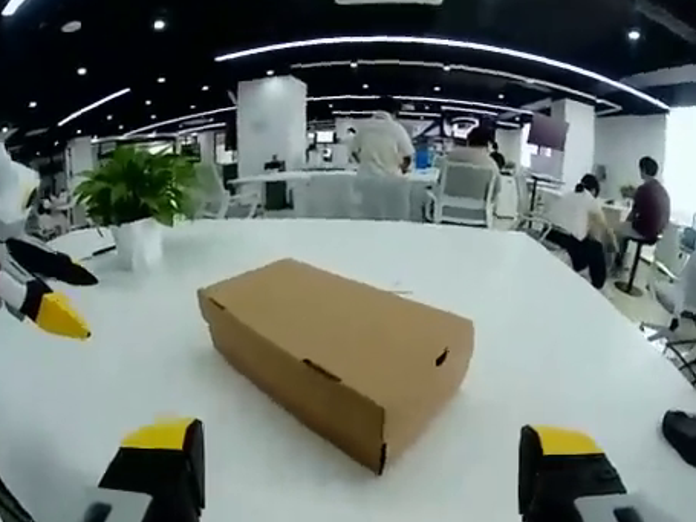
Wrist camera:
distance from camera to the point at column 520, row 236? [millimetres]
Looking through the camera, the point at column 520, row 236 is about 1057mm away.
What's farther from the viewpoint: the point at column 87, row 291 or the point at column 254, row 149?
Depth comparison of the point at column 87, row 291 and the point at column 254, row 149: the farther is the point at column 254, row 149.
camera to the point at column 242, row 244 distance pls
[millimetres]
From where the picture was taken, the point at column 242, row 244 is about 939mm away.
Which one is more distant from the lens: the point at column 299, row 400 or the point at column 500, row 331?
Of the pair the point at column 299, row 400 and the point at column 500, row 331, the one farther out is the point at column 500, row 331.
